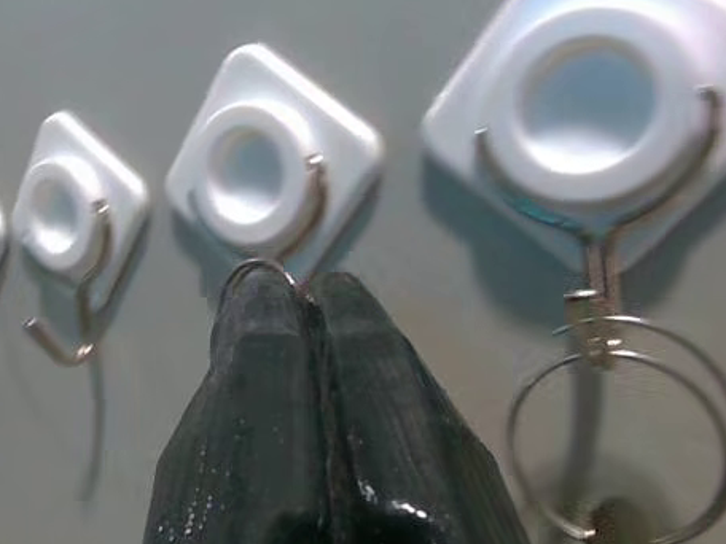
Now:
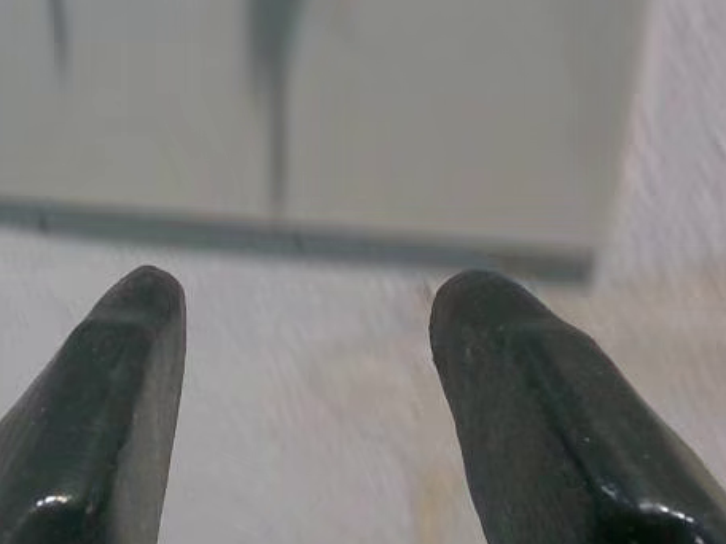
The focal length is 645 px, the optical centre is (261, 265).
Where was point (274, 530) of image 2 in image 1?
out of view
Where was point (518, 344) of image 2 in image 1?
on the gripper
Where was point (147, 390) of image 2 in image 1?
on the gripper
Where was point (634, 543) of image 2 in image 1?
on the gripper
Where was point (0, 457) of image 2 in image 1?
on the gripper
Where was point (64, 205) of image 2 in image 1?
out of view
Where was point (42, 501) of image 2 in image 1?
on the gripper
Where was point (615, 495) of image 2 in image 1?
on the gripper
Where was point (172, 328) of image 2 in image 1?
on the gripper
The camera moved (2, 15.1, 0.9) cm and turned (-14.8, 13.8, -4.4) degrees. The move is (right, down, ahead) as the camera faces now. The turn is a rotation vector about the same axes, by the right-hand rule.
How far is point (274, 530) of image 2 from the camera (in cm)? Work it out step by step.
Same point in image 1: out of view, so can't triangulate
Estimated depth ≈ 19.1 cm
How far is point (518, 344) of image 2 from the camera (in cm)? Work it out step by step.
Same point in image 1: it moves with the camera, so can't triangulate
Estimated depth ≈ 7.4 cm
